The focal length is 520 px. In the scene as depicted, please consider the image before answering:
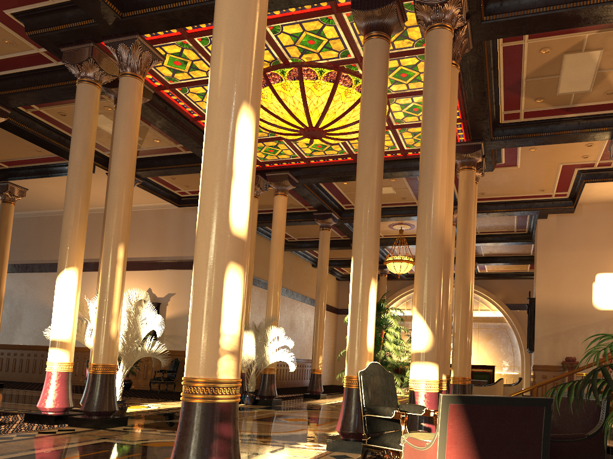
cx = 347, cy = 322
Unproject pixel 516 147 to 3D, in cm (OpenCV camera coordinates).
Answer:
(358, -377, 1120)

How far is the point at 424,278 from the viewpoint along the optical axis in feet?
20.7

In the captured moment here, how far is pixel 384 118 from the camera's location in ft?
22.2

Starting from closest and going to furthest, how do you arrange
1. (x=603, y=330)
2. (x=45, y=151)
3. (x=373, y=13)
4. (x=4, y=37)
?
(x=373, y=13)
(x=4, y=37)
(x=45, y=151)
(x=603, y=330)

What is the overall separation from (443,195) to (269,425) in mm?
4666

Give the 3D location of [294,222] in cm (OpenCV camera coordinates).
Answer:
(-187, -343, 1781)

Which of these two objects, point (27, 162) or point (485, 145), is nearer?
point (485, 145)

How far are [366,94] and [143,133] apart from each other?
24.2ft

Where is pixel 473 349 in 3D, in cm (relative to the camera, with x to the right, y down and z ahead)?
(662, 146, 2733)

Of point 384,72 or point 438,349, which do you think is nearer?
point 438,349

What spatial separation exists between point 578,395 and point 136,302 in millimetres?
7995

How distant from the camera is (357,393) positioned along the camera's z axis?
21.0 feet

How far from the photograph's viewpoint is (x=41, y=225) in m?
19.3

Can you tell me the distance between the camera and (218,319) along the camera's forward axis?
3202 mm

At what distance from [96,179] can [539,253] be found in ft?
45.0

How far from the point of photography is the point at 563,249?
16.0 metres

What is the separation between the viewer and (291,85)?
30.0 feet

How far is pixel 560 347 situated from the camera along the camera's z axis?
15.8 metres

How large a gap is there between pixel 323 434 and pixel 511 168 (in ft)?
28.9

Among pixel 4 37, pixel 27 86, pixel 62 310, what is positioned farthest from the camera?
pixel 27 86

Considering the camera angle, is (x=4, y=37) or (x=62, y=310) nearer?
(x=62, y=310)

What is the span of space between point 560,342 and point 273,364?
8.73 metres

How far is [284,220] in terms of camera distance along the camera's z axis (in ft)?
43.7
